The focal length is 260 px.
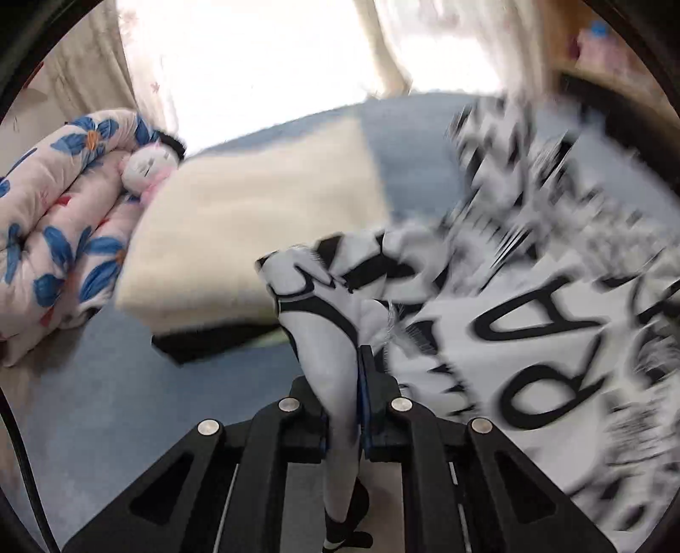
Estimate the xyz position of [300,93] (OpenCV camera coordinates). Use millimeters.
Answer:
(-141, -729, 778)

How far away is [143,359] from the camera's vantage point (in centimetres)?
23.0

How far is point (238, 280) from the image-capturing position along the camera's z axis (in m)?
0.165

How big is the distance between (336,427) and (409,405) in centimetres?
2.6

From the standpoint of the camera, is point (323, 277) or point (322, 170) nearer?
point (323, 277)

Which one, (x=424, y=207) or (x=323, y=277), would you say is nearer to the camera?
(x=323, y=277)

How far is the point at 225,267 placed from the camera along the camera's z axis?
0.167 metres

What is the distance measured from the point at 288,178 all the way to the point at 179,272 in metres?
0.130

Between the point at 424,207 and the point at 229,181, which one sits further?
the point at 424,207

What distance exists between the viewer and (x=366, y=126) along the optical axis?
517 mm

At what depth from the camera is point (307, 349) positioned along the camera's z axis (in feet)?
0.316

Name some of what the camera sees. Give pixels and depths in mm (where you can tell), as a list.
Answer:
- bed (106, 383)
- small doll (149, 164): 433 mm
- cream blanket (255, 238): 183 mm
- flowered quilt (51, 221)

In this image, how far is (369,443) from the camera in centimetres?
6.6

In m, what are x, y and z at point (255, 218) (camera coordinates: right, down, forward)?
(-0.065, -0.055, 0.195)

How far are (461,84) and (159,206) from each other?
3.899ft

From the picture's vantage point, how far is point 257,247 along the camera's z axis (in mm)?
179

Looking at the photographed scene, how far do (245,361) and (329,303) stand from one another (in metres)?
0.136

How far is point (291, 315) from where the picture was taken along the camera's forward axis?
0.101m
